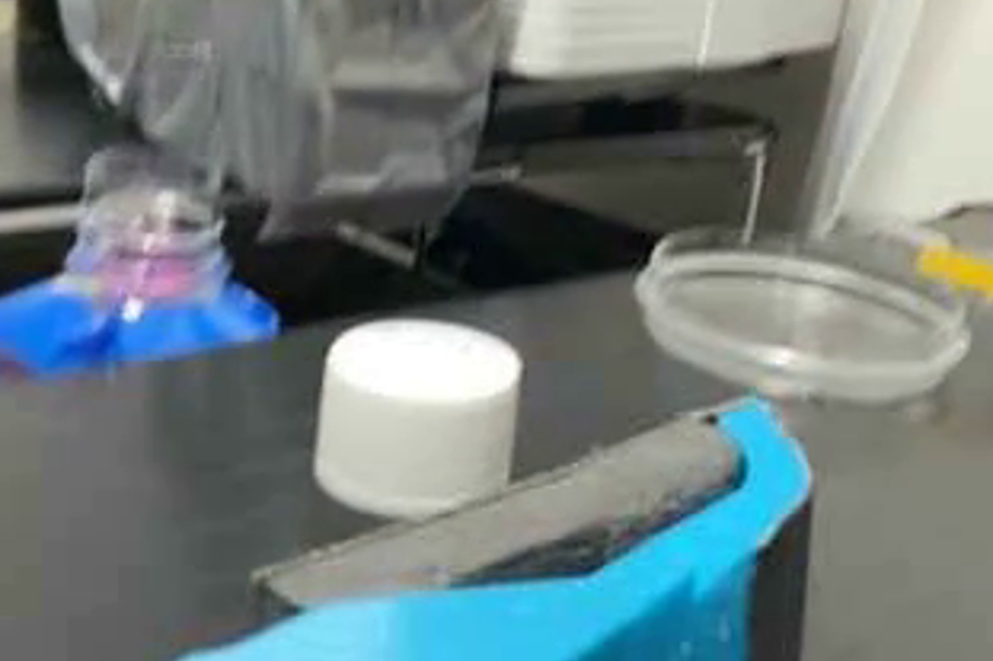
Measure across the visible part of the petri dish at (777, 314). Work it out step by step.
True size ≈ 9.1 cm
Edges: (644, 305), (969, 329)
Size in the image = √((969 - 644)² + (329 - 305)²) = 326 px
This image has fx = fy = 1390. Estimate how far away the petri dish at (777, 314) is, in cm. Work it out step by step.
Depth = focal length · true size / size in the image = 1390 · 9.1 / 326 = 38.8 cm
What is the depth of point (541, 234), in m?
0.85
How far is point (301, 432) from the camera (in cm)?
29.8
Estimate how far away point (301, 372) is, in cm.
33.1
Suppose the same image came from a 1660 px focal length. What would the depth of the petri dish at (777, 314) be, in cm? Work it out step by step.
Depth = focal length · true size / size in the image = 1660 · 9.1 / 326 = 46.3 cm
